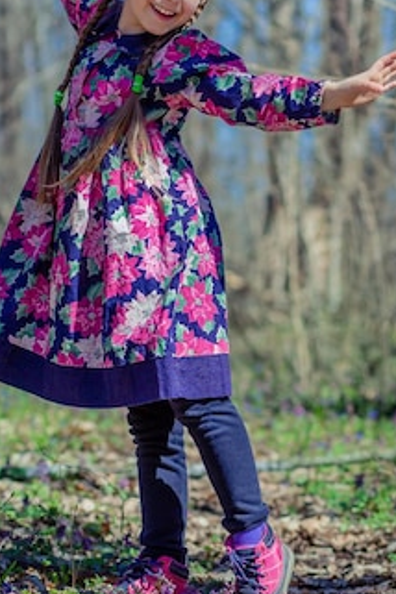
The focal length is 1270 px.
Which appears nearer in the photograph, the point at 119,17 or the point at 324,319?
the point at 119,17

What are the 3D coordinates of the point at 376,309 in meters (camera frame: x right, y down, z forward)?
(0.95, 0.07, 6.78)

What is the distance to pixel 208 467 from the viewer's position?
3218 mm

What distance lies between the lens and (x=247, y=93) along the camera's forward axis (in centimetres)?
302

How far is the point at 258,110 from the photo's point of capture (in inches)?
119

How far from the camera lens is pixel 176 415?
3191 millimetres

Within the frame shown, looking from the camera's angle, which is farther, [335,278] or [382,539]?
[335,278]

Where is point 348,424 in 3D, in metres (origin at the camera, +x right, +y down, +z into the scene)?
(0.74, 0.62, 6.25)

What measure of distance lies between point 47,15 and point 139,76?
41.8 feet

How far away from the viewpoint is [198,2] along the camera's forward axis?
129 inches

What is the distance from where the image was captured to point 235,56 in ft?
10.3

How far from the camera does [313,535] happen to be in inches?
173

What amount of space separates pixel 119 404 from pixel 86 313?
0.26m

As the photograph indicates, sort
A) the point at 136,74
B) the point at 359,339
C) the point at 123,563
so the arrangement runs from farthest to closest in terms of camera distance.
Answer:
the point at 359,339, the point at 123,563, the point at 136,74

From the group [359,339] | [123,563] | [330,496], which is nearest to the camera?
[123,563]

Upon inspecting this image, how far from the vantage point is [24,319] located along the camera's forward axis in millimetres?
3312

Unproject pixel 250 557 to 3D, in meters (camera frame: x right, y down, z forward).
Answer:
(0.13, 0.65, 3.22)

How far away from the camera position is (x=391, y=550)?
4.19 m

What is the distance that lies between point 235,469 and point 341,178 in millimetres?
4759

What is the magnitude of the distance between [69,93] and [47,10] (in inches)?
478

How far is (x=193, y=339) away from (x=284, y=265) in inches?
180

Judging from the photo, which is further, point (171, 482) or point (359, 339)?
point (359, 339)

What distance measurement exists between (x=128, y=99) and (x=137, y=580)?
1243 millimetres
